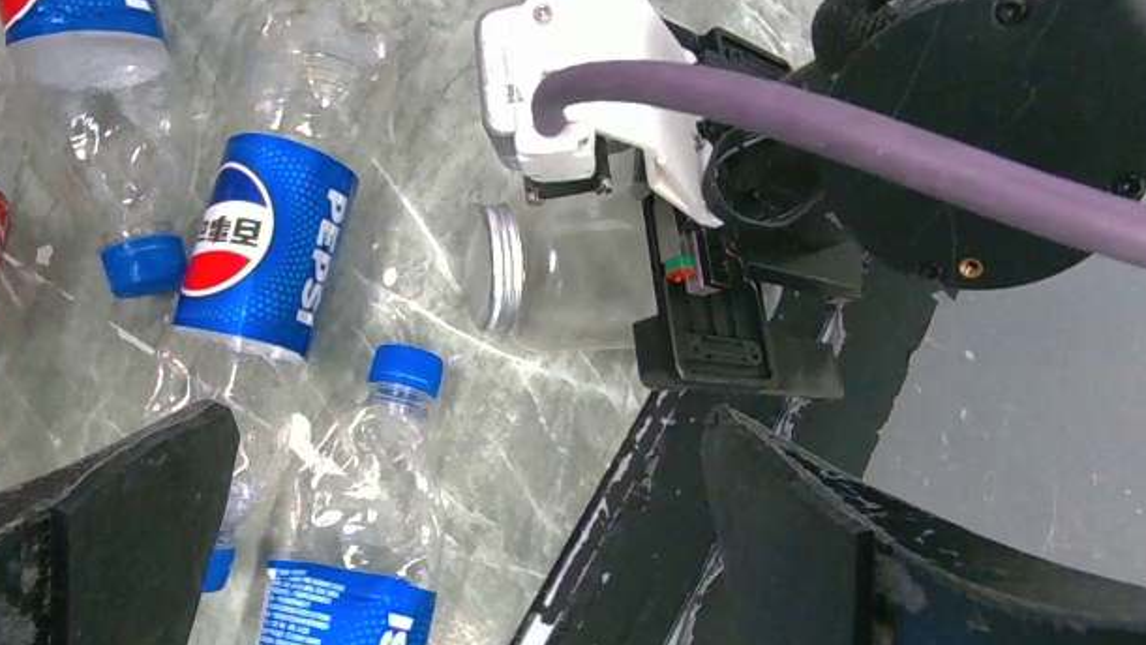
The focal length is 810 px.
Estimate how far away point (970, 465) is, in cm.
43.1
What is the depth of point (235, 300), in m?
0.29
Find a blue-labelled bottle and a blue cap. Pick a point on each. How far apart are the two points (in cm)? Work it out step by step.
Blue-labelled bottle: at (349, 606), depth ≈ 29.8 cm
Blue cap: at (145, 263), depth ≈ 30.7 cm
Offset across the image ≈ 15.0 cm
Depth offset = 30.7 - 29.8 = 0.9 cm
Straight-line distance = sqrt(offset across the image^2 + depth offset^2) = sqrt(15.0^2 + 0.9^2) = 15.0 cm
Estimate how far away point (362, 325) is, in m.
0.36
